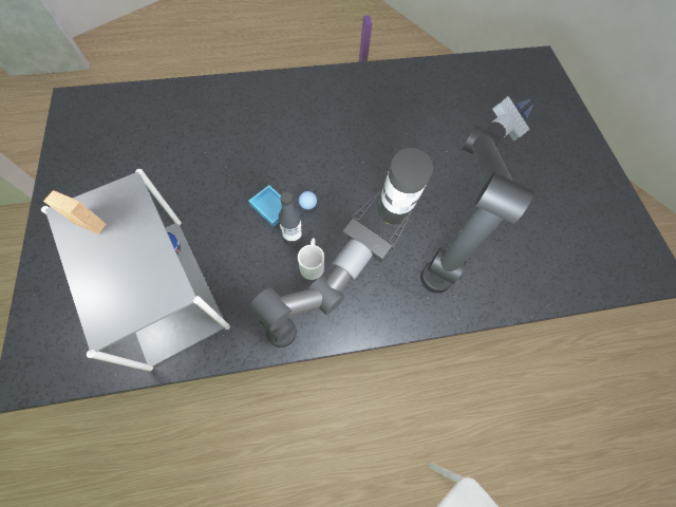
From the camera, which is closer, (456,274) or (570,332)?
(456,274)

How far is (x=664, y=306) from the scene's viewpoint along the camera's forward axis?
6.707 feet

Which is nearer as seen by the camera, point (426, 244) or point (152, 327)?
point (152, 327)

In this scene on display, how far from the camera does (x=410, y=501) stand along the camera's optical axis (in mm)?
1620

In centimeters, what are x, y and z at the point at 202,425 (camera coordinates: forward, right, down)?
(171.0, -64.7, 81.8)

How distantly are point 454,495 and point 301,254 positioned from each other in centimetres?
100.5

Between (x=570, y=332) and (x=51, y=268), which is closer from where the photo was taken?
(x=51, y=268)

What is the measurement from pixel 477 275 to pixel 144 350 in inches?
38.15

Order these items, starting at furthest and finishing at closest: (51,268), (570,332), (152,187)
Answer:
(570,332) > (51,268) > (152,187)

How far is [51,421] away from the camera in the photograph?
1690 millimetres

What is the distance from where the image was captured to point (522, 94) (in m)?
1.403

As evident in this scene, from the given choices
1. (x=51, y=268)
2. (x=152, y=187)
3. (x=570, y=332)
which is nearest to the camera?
(x=152, y=187)

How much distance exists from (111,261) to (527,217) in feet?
3.911

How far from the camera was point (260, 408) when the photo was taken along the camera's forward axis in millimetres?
1749

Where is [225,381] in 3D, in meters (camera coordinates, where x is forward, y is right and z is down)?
(1.791, -0.562, 0.641)

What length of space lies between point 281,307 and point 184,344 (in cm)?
39.0

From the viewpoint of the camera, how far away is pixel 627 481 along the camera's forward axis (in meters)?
1.686

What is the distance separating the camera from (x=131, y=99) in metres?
1.313

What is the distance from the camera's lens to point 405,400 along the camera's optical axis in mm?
1789

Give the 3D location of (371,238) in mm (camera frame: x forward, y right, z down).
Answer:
(852, 79, -36)

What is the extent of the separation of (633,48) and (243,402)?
9.174ft

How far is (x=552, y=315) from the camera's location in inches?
41.21

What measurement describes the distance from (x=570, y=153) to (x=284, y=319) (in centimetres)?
119.6
